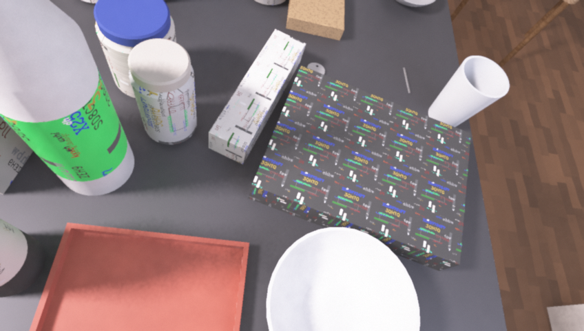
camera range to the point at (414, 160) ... 44 centimetres
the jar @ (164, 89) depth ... 33 centimetres
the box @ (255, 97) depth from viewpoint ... 44 centimetres
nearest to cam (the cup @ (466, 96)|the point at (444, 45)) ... The cup @ (466, 96)
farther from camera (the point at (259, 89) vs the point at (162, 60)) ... The point at (259, 89)
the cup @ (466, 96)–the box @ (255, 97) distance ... 27 centimetres
